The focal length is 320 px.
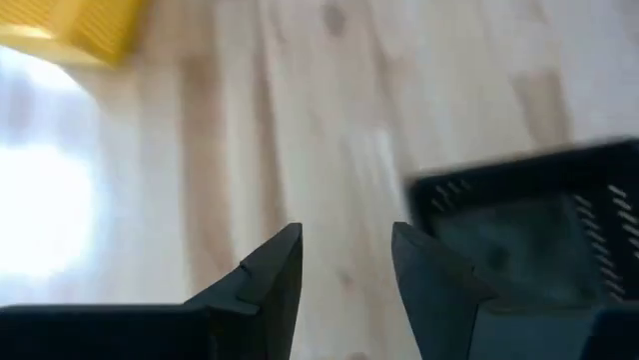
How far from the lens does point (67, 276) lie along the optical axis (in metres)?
0.275

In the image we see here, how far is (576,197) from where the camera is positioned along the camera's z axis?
21.3 cm

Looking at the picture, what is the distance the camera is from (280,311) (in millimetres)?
69

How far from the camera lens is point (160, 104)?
0.299 m

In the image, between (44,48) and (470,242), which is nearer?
(470,242)

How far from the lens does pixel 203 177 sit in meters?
0.272

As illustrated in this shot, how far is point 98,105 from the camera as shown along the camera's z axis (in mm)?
314

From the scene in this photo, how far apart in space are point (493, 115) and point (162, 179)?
0.273m

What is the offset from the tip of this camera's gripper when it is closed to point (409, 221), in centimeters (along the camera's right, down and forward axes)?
(5.3, 0.8, 12.1)

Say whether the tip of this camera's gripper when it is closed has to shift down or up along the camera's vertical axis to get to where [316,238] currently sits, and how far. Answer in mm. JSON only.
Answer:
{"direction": "down", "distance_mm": 22}

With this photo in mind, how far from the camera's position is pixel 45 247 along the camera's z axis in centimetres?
28.7

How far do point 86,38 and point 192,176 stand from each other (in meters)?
0.156

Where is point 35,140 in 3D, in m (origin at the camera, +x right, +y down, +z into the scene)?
(-0.286, -0.042, 0.319)

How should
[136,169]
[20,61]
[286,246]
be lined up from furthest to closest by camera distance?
1. [20,61]
2. [136,169]
3. [286,246]

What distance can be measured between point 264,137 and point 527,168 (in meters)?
0.195

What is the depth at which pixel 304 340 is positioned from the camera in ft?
0.742

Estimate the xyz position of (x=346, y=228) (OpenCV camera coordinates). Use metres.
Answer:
(0.018, 0.033, 0.238)

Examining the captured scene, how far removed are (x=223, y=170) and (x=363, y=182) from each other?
117 millimetres

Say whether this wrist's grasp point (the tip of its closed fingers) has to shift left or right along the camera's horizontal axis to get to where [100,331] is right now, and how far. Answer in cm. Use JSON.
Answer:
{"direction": "left", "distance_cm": 3.4}

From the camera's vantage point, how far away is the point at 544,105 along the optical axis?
0.231 meters

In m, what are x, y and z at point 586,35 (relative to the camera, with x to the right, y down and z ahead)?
(0.196, -0.109, 0.237)

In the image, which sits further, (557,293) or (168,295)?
(168,295)

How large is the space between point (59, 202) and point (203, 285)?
0.169 m

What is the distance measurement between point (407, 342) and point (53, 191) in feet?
1.100

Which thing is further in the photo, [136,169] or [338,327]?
[136,169]

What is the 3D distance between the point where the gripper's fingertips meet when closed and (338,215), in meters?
0.132

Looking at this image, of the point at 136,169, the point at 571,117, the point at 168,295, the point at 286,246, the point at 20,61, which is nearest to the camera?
the point at 286,246
